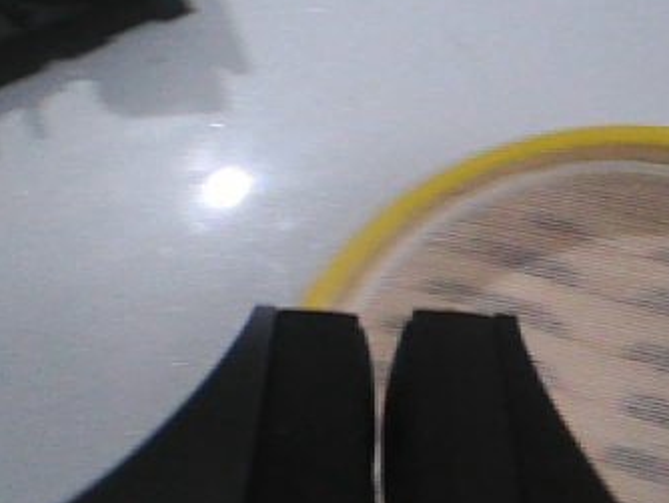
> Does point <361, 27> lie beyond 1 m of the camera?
no
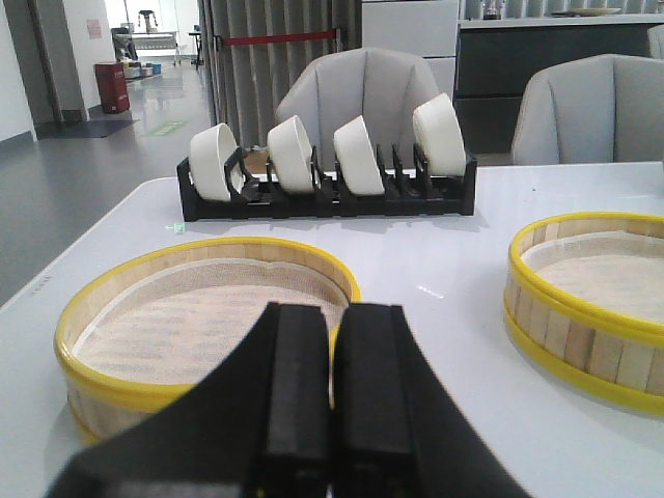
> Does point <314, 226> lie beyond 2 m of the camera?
no
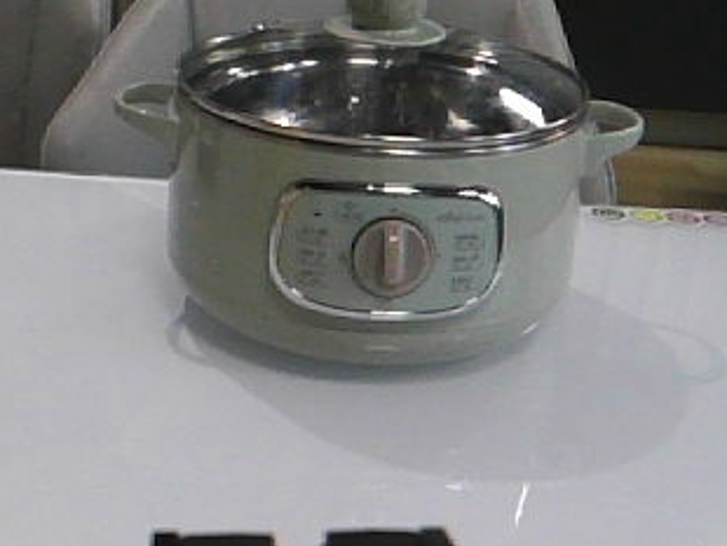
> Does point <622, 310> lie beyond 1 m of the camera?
no
